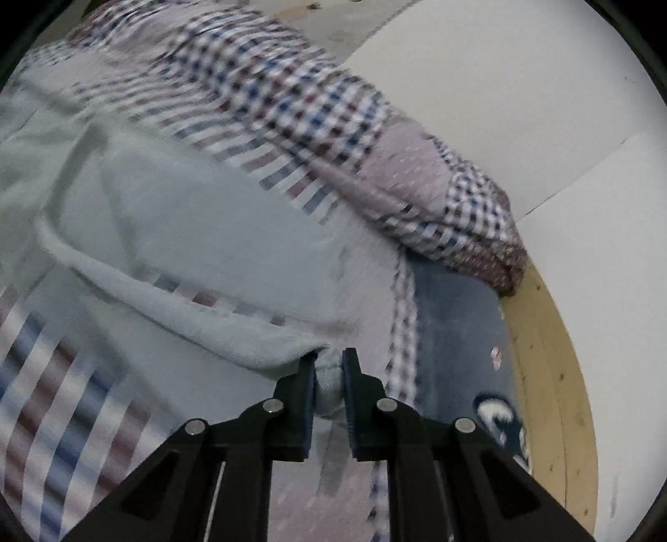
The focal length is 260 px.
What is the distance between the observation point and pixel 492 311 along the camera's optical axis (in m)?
0.615

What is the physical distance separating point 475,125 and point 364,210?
668mm

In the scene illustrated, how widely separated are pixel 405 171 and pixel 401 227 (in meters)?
0.143

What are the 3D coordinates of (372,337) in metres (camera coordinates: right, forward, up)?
(0.080, 0.469, -0.089)

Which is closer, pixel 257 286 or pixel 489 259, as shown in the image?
pixel 257 286

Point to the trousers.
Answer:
(217, 259)

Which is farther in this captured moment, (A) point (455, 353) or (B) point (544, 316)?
(B) point (544, 316)

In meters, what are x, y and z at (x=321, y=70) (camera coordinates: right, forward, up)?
(-0.019, 0.446, 0.521)

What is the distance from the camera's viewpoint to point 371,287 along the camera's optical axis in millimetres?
536

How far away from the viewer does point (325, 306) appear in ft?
1.320

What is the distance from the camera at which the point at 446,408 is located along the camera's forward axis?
0.384 metres

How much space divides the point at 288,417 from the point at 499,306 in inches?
32.52

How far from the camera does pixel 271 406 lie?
0.076 meters

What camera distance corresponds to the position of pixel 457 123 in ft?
2.467

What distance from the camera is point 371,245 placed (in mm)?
614

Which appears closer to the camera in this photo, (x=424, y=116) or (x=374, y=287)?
(x=374, y=287)

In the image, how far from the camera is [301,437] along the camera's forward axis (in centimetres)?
6.7

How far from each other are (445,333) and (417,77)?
0.904 metres
